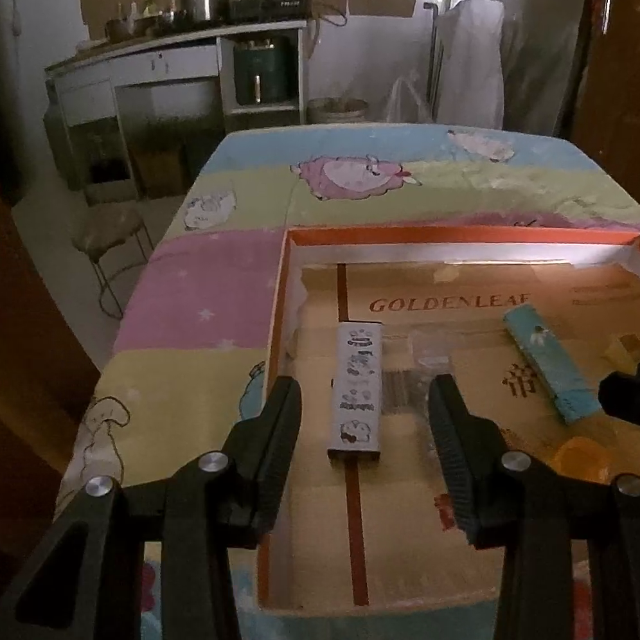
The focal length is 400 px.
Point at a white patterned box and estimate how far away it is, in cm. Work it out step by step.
Pixel: (360, 391)
Opposite edges: (332, 388), (381, 390)
Span in the image = √((381 − 332)² + (390 − 388)²) = 49 px
Actual span ≈ 2.5 cm
Depth = focal length × actual span / span in the image = 400 × 2.5 / 49 = 20.4 cm
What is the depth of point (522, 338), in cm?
21.9
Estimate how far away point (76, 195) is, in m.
1.696
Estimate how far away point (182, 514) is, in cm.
6.1
